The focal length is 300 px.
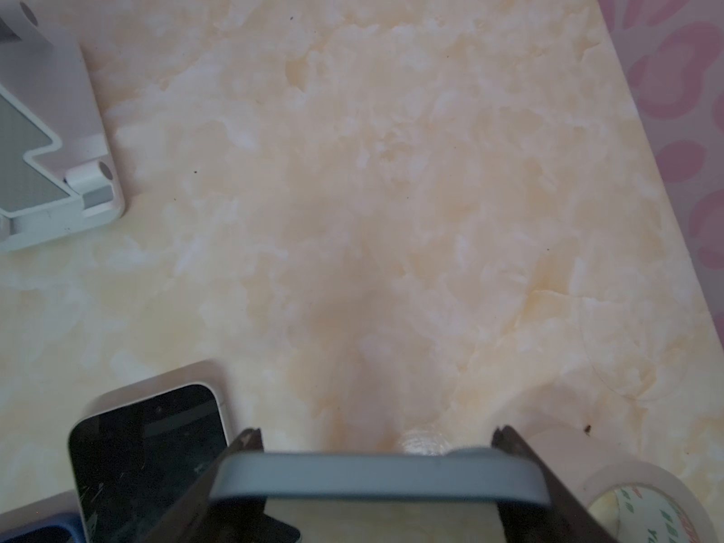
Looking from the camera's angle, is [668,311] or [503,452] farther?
[668,311]

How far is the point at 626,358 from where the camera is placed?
20.0 centimetres

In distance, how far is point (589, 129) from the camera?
217 millimetres

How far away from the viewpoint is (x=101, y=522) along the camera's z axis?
149 millimetres

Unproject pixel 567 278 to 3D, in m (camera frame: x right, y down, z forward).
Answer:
(0.140, 0.005, 0.202)

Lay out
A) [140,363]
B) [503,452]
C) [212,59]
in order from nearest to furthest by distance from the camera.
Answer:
[503,452] < [140,363] < [212,59]

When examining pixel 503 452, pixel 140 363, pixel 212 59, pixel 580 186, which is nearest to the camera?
pixel 503 452

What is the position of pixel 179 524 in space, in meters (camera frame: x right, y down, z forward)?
(-0.037, 0.047, 0.062)

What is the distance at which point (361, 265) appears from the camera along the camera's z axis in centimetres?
18.7

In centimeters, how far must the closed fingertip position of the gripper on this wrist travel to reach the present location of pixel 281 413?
9.4

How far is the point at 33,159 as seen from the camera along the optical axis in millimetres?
137

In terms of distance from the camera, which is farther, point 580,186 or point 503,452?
point 580,186

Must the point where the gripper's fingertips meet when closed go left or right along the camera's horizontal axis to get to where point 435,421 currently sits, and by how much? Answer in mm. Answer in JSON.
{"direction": "right", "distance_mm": 41}

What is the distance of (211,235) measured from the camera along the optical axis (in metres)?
0.18

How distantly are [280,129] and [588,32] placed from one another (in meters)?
0.24

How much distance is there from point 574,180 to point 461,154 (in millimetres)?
86

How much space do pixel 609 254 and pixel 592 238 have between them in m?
0.02

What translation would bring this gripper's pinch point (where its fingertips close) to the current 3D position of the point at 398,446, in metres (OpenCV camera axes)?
(0.018, 0.045, 0.082)

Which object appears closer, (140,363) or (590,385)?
(140,363)

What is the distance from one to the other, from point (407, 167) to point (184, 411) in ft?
0.59

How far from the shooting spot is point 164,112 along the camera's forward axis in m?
0.18

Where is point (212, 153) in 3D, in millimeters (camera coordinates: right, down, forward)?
(-88, -65, 184)

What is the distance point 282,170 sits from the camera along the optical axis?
0.616 ft

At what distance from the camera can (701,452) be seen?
0.649 feet

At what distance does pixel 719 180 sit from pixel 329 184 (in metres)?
0.31

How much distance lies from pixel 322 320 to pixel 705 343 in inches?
10.71

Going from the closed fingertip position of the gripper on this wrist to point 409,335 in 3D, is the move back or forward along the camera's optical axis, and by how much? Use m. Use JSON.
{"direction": "forward", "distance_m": 0.090}
